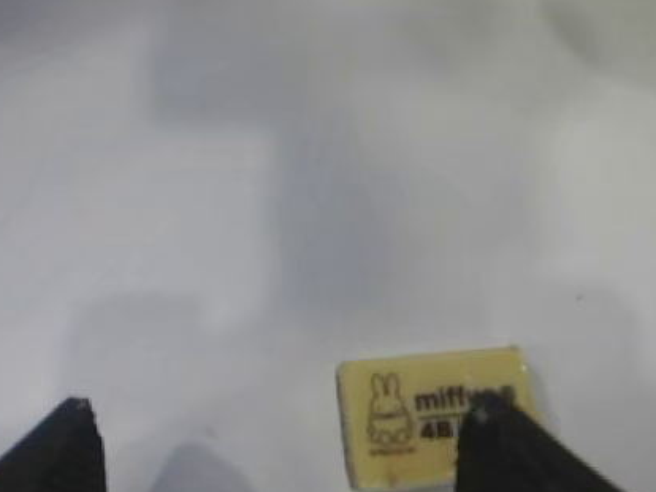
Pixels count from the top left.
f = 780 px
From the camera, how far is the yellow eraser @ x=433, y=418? 132 mm
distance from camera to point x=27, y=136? 152 mm
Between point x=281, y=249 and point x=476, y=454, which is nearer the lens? point x=476, y=454
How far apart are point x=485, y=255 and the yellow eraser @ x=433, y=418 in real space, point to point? 38 mm
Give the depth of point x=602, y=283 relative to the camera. 156 mm
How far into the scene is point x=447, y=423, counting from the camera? 132 mm
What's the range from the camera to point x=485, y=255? 155 mm
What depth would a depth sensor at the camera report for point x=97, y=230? 147 mm
